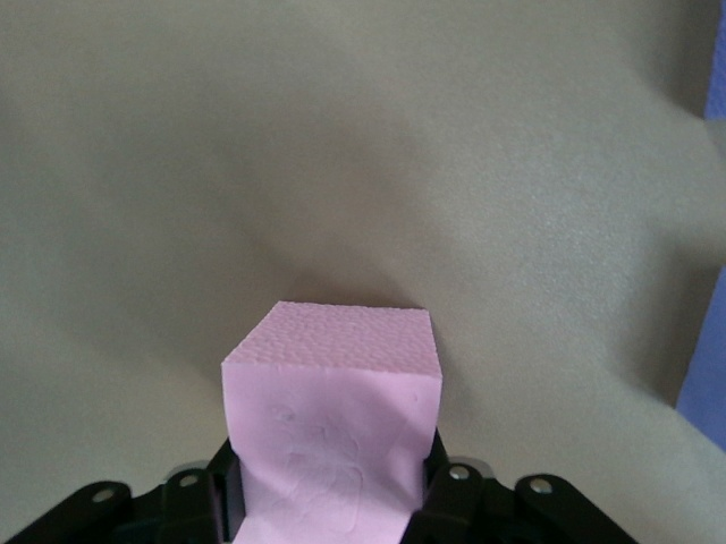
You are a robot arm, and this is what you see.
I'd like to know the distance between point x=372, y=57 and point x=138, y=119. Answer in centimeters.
8.8
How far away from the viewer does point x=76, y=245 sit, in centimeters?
17.3
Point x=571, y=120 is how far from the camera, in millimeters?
149
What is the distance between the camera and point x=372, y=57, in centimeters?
14.9
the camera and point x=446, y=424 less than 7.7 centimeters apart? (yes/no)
no
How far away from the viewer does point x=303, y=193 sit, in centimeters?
16.2
